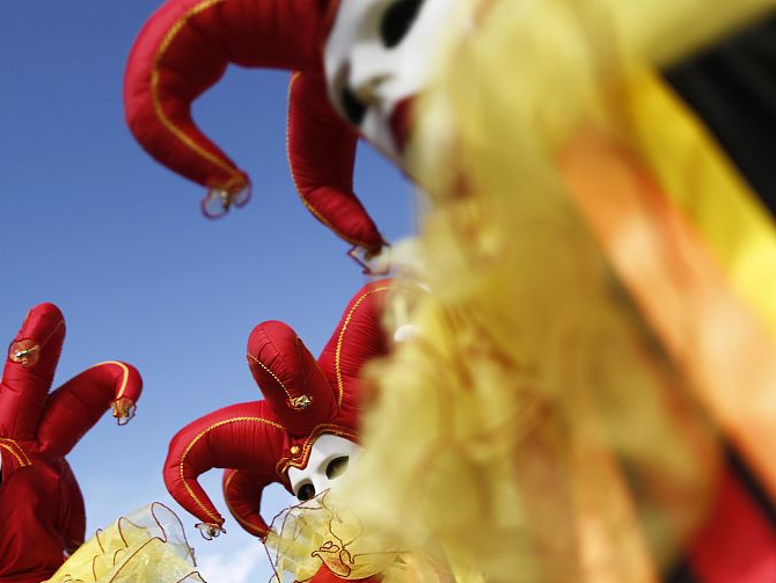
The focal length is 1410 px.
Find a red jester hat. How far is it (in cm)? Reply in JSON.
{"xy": [280, 417], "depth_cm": 235.6}
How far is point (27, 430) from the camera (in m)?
2.454
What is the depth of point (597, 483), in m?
1.250
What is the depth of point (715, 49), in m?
1.226
